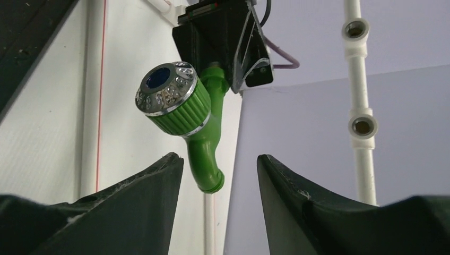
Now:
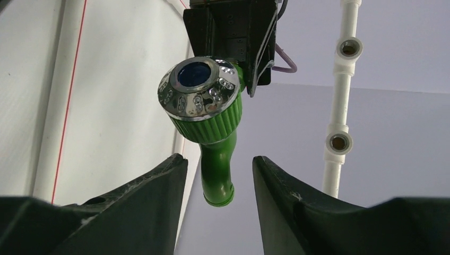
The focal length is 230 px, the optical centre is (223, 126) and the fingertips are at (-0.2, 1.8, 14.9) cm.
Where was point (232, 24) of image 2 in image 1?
[218, 32]
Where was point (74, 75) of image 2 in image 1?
[101, 106]
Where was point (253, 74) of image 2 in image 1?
[233, 72]
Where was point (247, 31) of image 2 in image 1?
[225, 36]
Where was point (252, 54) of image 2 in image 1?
[230, 55]
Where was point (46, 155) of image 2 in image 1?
[86, 175]
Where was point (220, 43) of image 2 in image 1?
[212, 52]
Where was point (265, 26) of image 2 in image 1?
[240, 28]
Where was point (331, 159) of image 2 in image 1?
[359, 145]
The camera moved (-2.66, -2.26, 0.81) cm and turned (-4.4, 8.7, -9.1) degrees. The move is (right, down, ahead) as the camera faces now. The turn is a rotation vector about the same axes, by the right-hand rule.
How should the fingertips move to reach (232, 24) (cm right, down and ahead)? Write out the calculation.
In image 1: (218, 32)
Lens distortion: small
Without the rotation = (218, 32) rotated by (4.4, -8.7, 9.1) degrees = (199, 7)
Disparity in x = 199 - 232 = -33 px
Pixels from centre = 199 - 223 = -24 px
Depth = (focal length * move right - pixels from centre * move ahead) / disparity = (230 * (-2.66) - (-24) * 0.81) / (-33) = (-611.8 - (-19.44)) / (-33) = -592.36 / (-33) = 18.0 cm
Right of the camera = (x - centre x) * depth / focal length = (232 - 223) * 18.0 / 230 = 0.7 cm
Down from the camera = (y - centre y) * depth / focal length = (24 - 126) * 18.0 / 230 = -8.0 cm
Offset = (right, down, depth) - fingertips = (0.7, -8.0, 18.0) - (-0.2, 1.8, 14.9) = (0.9, -9.8, 3.1) cm
Would closing now pinch that exact spot? no
